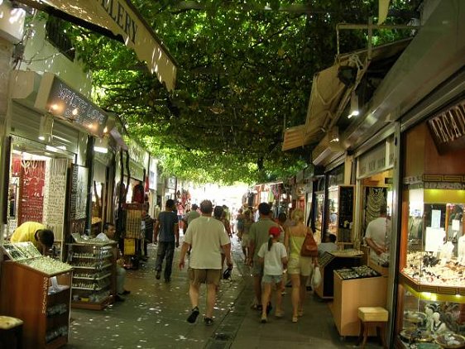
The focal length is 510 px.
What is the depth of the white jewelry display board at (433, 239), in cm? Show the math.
Edges: (435, 228), (435, 252)
Real size ≈ 29.1 cm
Apparent size = 252 - 228 = 24 px
Depth = focal length * real size / apparent size = 510 * 29.1 / 24 = 618.4 cm
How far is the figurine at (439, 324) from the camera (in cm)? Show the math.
Edges: (438, 312), (438, 332)
Real size ≈ 24.1 cm
Apparent size = 332 - 312 = 20 px
Depth = focal length * real size / apparent size = 510 * 24.1 / 20 = 614.5 cm
